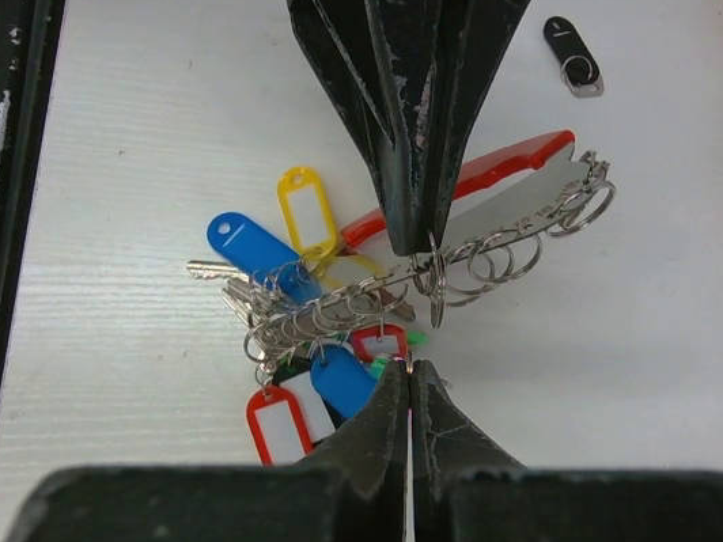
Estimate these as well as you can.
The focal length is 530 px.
**i need the depth for the red strap seen at column 514, row 163**
roughly 18.7 cm

**Estimate the physical length of the small black fob seen at column 571, row 53 from the picture.**
roughly 5.4 cm

**Give me the depth of the small black fob seen at column 571, row 53.**
roughly 31.4 cm

